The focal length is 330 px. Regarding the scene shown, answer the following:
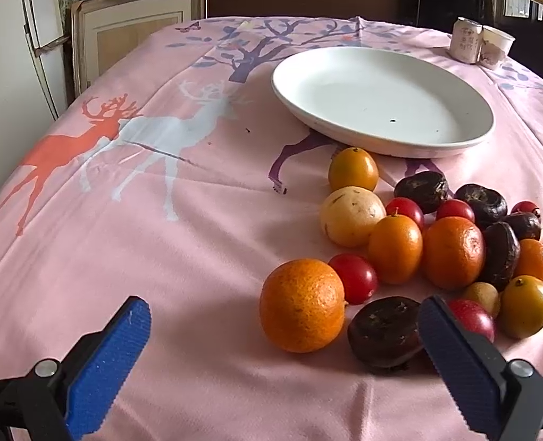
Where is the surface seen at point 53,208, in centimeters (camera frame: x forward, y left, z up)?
(22.6, 18.0, 0.8)

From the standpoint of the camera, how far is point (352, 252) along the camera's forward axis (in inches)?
8.13

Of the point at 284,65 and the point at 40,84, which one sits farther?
the point at 40,84

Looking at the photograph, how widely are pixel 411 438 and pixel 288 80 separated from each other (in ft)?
1.168

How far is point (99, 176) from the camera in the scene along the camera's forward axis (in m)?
0.259

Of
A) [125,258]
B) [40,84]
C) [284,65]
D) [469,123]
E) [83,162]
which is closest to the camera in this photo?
[125,258]

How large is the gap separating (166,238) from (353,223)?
124 millimetres

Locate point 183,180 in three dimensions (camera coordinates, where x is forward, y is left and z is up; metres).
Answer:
(0.261, 0.073, 0.033)

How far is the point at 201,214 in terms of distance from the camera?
0.234 metres

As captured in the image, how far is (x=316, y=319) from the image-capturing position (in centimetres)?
13.9

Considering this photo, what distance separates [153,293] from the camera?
0.606 feet

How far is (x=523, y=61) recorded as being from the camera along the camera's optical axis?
1.029 m

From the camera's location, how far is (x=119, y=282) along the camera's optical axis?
7.39 inches

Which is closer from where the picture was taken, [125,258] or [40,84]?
[125,258]

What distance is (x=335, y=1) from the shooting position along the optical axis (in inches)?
42.95

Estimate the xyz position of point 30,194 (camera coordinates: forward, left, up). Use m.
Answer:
(0.236, 0.218, 0.021)

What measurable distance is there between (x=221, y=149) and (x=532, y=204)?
27.7 centimetres

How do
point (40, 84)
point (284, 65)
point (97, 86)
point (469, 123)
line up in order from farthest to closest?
point (40, 84) > point (97, 86) > point (284, 65) > point (469, 123)

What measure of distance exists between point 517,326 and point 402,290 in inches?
3.04

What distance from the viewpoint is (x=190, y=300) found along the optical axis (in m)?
0.183

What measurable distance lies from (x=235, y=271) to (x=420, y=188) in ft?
0.472

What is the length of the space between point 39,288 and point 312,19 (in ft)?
2.449

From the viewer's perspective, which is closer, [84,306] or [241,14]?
[84,306]
